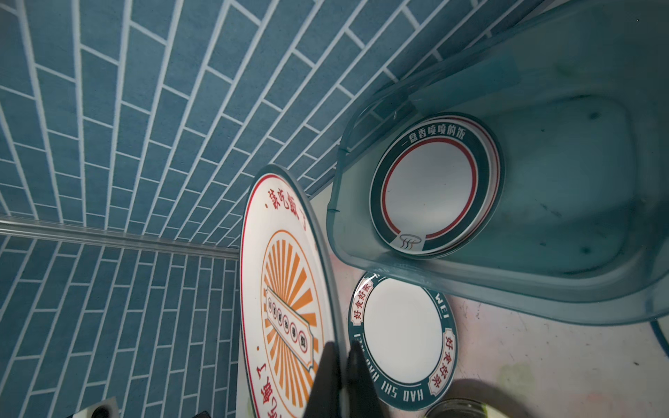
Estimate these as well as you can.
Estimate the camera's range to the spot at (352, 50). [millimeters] 338 millimetres.
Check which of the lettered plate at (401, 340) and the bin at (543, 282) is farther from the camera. The lettered plate.
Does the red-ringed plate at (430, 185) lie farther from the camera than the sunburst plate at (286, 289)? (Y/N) Y.
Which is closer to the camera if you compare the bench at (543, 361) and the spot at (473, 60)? The bench at (543, 361).
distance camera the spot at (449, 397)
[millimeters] 287 millimetres.
